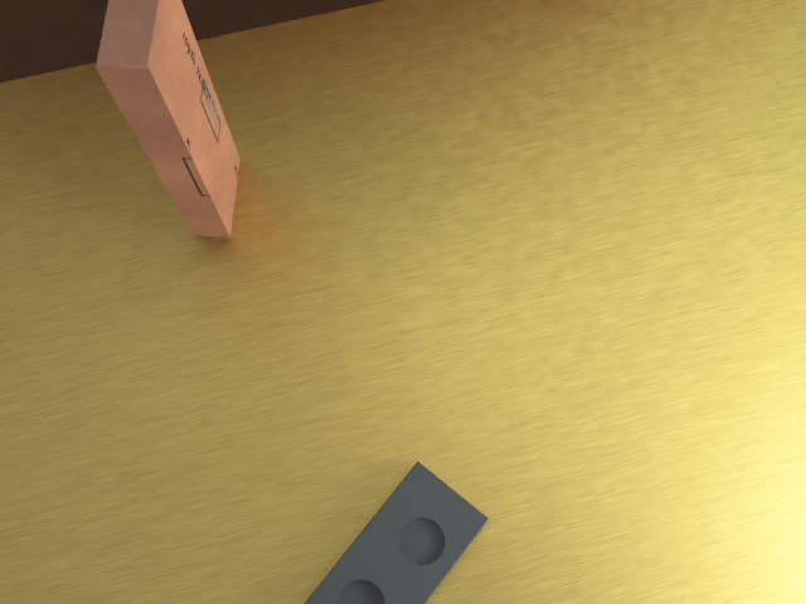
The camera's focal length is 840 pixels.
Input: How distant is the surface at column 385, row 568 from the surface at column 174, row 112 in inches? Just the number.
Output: 10.0
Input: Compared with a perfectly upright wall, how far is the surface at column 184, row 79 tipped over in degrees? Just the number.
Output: 0
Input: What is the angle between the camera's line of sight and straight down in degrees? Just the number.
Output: 19
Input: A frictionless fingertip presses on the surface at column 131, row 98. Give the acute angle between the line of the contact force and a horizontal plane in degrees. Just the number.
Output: 0
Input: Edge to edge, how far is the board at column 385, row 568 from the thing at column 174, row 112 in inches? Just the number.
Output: 7.1
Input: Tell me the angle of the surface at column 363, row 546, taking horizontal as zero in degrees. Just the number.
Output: 0
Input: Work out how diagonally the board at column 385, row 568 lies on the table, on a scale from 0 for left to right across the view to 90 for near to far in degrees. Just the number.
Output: 51
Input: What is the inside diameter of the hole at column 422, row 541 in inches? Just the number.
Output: 1.0
